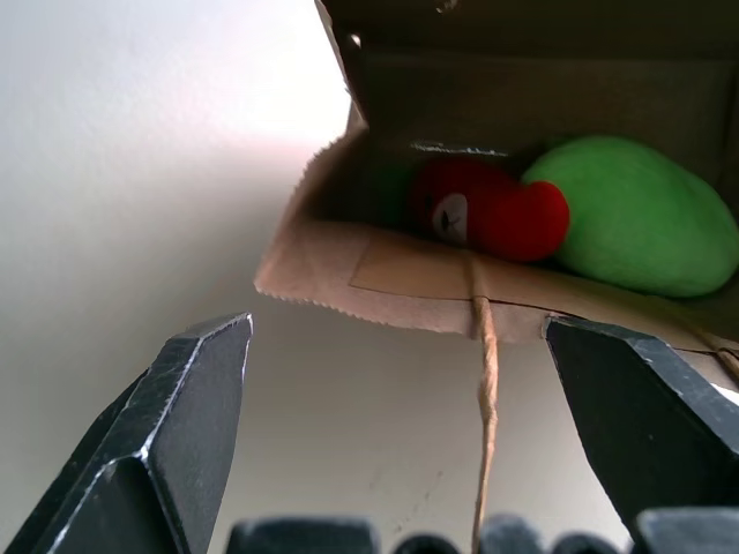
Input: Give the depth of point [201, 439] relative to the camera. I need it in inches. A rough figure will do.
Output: Roughly 3 inches
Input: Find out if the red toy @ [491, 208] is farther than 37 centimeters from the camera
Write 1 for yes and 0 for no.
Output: 0
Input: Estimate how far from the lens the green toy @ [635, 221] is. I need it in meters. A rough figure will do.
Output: Roughly 0.17 meters
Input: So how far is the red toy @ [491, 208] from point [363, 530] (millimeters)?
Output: Roughly 139 millimeters
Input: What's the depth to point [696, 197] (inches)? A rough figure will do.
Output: Roughly 7 inches
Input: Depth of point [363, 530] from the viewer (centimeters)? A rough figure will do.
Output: Roughly 6 centimeters
